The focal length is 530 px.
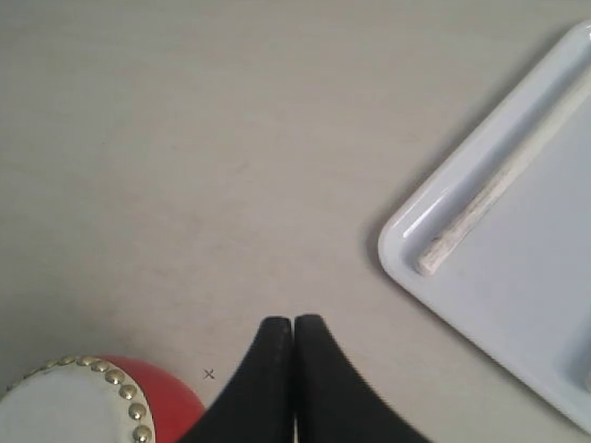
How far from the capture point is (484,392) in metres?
0.319

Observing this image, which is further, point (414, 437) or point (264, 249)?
point (264, 249)

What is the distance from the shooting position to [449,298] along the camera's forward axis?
35.1 centimetres

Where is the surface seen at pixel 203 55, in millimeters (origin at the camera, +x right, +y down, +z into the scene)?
(-96, -175, 552)

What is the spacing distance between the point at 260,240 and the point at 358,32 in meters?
0.224

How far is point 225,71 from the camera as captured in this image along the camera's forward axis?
0.529 m

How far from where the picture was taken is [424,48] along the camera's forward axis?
0.459 m

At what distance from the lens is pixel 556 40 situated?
1.375 ft

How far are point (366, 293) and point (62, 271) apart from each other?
0.278m

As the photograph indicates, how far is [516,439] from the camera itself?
0.303 metres

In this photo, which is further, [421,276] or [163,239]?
[163,239]

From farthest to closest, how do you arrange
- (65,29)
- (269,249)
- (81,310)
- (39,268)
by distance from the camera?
(65,29), (39,268), (81,310), (269,249)

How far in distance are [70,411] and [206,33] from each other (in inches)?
16.55

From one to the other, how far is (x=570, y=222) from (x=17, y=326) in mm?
444

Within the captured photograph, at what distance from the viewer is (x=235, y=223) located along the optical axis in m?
0.437

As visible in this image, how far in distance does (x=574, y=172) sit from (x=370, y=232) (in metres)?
0.141

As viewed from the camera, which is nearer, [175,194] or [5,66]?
[175,194]

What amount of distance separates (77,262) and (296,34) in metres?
0.300

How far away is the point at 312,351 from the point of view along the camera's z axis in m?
0.099

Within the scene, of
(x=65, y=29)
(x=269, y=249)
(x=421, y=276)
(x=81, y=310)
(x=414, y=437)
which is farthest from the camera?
(x=65, y=29)

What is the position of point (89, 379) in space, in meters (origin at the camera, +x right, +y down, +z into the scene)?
(-0.109, 0.084, 0.282)

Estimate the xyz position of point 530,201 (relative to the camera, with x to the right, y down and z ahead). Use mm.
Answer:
(159, -14, 363)

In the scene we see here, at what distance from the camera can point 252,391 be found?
0.086 meters
